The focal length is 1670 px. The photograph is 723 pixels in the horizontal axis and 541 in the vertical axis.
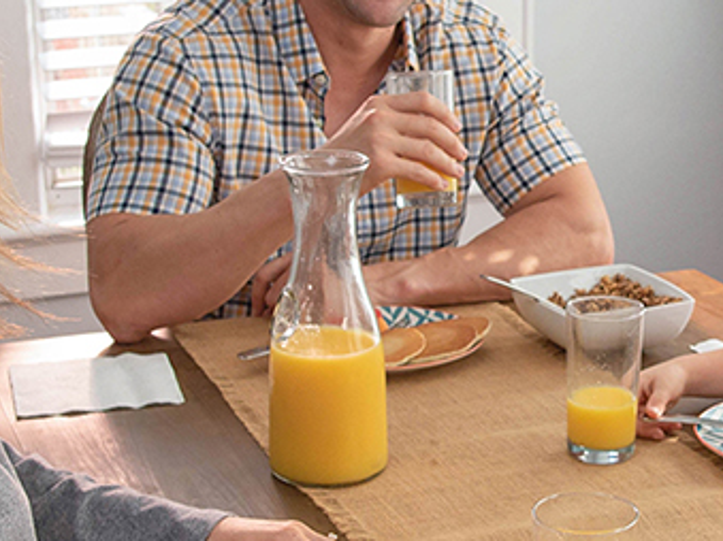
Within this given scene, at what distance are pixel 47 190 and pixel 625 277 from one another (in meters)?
1.42

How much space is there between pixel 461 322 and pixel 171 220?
38cm

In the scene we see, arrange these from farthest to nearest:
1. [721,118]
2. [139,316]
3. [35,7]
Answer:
[721,118], [35,7], [139,316]

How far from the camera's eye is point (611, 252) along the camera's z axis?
2.11m

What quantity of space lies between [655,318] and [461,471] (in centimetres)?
43

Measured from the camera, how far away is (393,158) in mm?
1588

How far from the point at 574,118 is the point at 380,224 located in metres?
1.19

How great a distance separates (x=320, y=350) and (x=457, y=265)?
67 cm

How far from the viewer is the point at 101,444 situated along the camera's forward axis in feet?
4.71

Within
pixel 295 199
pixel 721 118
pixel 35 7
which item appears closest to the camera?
pixel 295 199

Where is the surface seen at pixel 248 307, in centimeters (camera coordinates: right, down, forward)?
(-14, 5, 215)

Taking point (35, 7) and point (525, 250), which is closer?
point (525, 250)

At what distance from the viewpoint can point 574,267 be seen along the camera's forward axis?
80.7 inches

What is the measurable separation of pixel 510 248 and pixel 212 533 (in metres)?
0.89

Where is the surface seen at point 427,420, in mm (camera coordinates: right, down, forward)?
(58, 128, 1429)

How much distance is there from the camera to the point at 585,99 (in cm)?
329

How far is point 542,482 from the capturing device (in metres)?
1.27

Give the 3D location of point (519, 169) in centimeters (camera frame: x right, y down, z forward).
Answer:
(21, -13, 218)

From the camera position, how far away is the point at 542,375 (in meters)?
1.56

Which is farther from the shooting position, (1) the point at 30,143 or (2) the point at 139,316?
(1) the point at 30,143

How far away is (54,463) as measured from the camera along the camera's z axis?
4.58 ft

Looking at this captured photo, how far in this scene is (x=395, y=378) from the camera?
5.11 ft

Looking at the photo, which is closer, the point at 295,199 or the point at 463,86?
the point at 295,199
